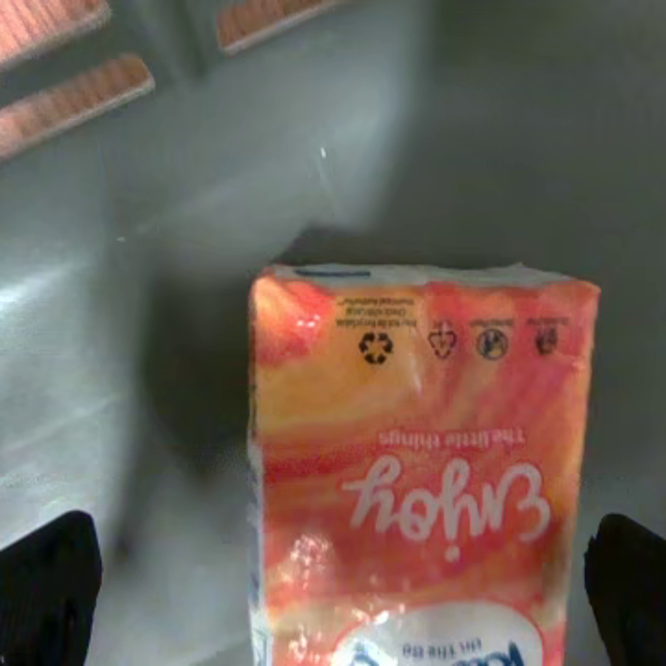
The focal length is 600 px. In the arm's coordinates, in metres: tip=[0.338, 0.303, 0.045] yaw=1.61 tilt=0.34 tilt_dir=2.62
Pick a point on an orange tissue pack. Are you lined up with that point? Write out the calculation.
Orange tissue pack: pixel (422, 361)
Spot straight below the gripper: (334, 546)
Gap right in the picture ≈ 0.011 m
Gap up in the picture ≈ 0.031 m
Picture right, in the arm's axes = (cos(yaw), sin(yaw)) = (cos(1.61), sin(1.61)) = (-0.039, 0.999)
Picture up, in the arm's axes = (-sin(yaw), cos(yaw)) = (-0.999, -0.039)
Move = gap right * picture right + gap up * picture up = 0.011 * (-0.039, 0.999) + 0.031 * (-0.999, -0.039) = (-0.031, 0.010) m
Goal = tip + move = (0.338, 0.303) + (-0.031, 0.010) = (0.307, 0.313) m
Length of the move = sqrt((-0.031)^2 + 0.010^2) = 0.033 m
Lined up (within 0.02 m)? 0.033 >= 0.02, so no
